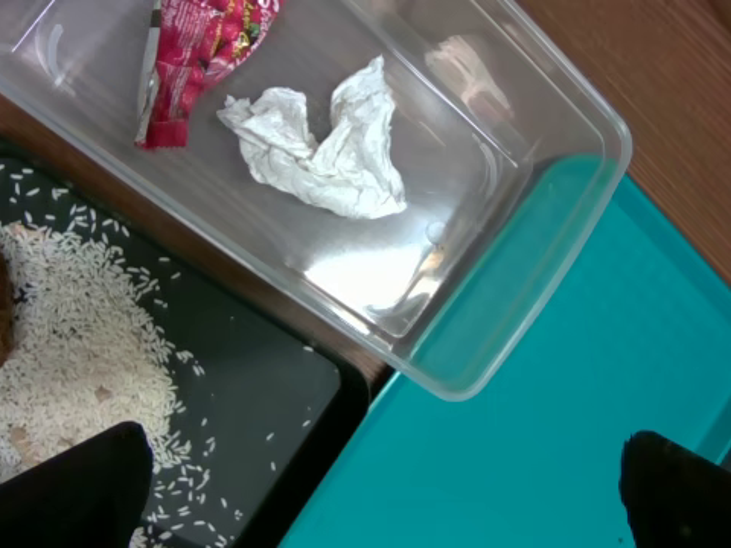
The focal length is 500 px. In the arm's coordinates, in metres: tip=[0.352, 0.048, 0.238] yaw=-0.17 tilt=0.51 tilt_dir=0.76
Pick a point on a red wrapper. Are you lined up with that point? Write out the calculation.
Red wrapper: pixel (209, 32)
Spot straight below the gripper: (271, 306)
Offset right in the image: about -0.036 m
Offset up in the image: about 0.159 m
Image right, in the arm's axes = (cos(yaw), sin(yaw)) = (cos(-0.17), sin(-0.17)) = (0.986, -0.169)
Image up, in the arm's axes = (-sin(yaw), cos(yaw)) = (0.169, 0.986)
Move = offset right * image right + offset up * image up = -0.036 * (0.986, -0.169) + 0.159 * (0.169, 0.986) = (-0.009, 0.163) m
New position = tip + move = (0.352, 0.048) + (-0.009, 0.163) = (0.343, 0.211) m
Distance to move = sqrt((-0.009)^2 + 0.163^2) = 0.163 m
Lined up (within 0.02 m)? 0.163 >= 0.02, so no
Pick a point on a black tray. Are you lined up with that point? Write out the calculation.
Black tray: pixel (276, 385)
Spot straight below the gripper: (271, 306)
Offset right in the image: about 0.002 m
Offset up in the image: about -0.053 m
Image right, in the arm's axes = (cos(yaw), sin(yaw)) = (cos(-0.17), sin(-0.17)) = (0.986, -0.169)
Image up, in the arm's axes = (-sin(yaw), cos(yaw)) = (0.169, 0.986)
Move = offset right * image right + offset up * image up = 0.002 * (0.986, -0.169) + (-0.053) * (0.169, 0.986) = (-0.007, -0.053) m
New position = tip + move = (0.352, 0.048) + (-0.007, -0.053) = (0.345, -0.005) m
Distance to move = sqrt((-0.007)^2 + (-0.053)^2) = 0.053 m
Lined up (within 0.02 m)? 0.053 >= 0.02, so no
